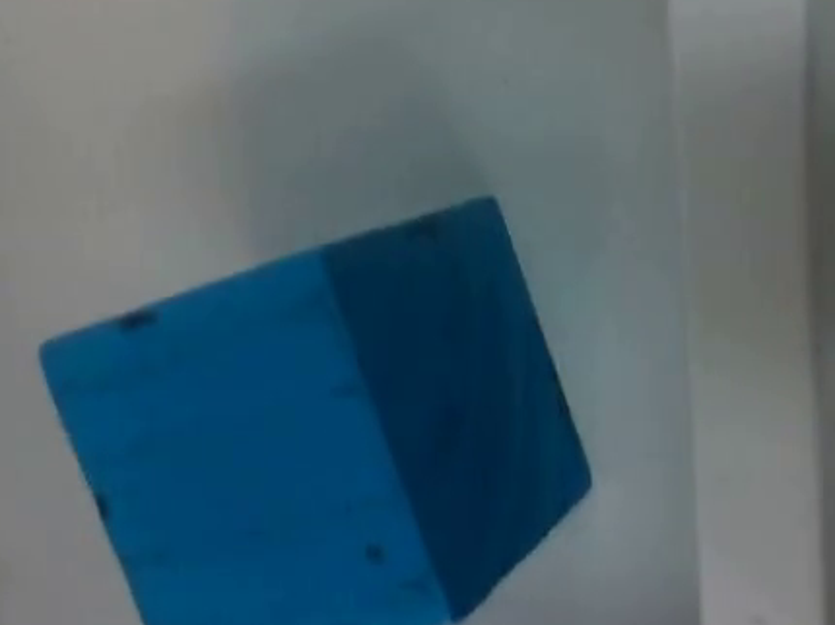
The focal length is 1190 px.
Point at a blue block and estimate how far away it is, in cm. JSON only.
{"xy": [296, 449], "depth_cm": 15.2}
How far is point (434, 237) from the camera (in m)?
0.171
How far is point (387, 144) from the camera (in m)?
0.207
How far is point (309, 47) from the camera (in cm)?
21.0
